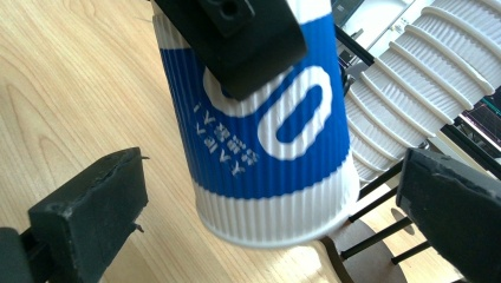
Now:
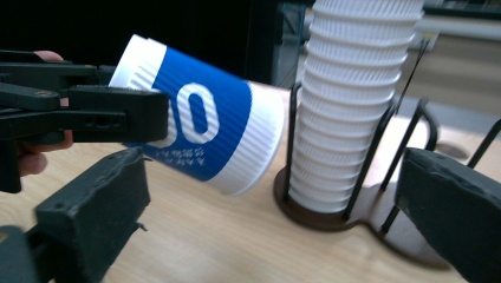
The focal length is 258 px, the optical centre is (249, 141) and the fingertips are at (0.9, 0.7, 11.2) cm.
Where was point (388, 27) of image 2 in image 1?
[495, 64]
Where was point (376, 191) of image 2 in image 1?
[345, 219]
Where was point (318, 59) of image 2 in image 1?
[402, 58]
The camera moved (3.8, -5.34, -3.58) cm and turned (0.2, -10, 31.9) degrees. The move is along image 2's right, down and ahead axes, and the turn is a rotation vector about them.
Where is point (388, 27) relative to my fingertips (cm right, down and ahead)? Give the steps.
Same point in image 1: (495, 64)
Lens distortion: small
Without the rotation = (495, 64) rotated by (-0.2, 10, -31.9) degrees = (495, -103)
Disparity in y = -103 − 27 = -130 px
Pixels from centre = -103 − 141 = -244 px
Depth = (focal length × move down − pixels from centre × move ahead) / disparity = (258 × (-5.34) − (-244) × (-3.58)) / (-130) = (-1377.72 − 873.52) / (-130) = -2251.24 / (-130) = 17.3 cm
Right of the camera = (x − centre x) × depth / focal length = (388 − 249) × 17.3 / 258 = 9.3 cm
Down from the camera = (y − centre y) × depth / focal length = (27 − 141) × 17.3 / 258 = -7.6 cm
Offset = (right, down, depth) − fingertips = (9.3, -7.6, 17.3) − (0.9, 0.7, 11.2) = (8.4, -8.3, 6.1) cm
Between the fingers? no
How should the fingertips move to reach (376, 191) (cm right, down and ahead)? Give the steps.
Same point in image 1: (345, 219)
Lens distortion: small
Without the rotation = (345, 219) rotated by (-0.2, 10, -31.9) degrees = (429, 146)
Disparity in x = 429 − 376 = 53 px
Pixels from centre = 429 − 249 = 180 px
Depth = (focal length × move right − pixels from centre × move ahead) / disparity = (258 × 3.8 − 180 × (-3.58)) / 53 = (980.4 − (-644.4)) / 53 = 1624.8 / 53 = 30.7 cm
Right of the camera = (x − centre x) × depth / focal length = (376 − 249) × 30.7 / 258 = 15.1 cm
Down from the camera = (y − centre y) × depth / focal length = (191 − 141) × 30.7 / 258 = 5.9 cm
Offset = (right, down, depth) − fingertips = (15.1, 5.9, 30.7) − (0.9, 0.7, 11.2) = (14.2, 5.2, 19.5) cm
Between the fingers? no
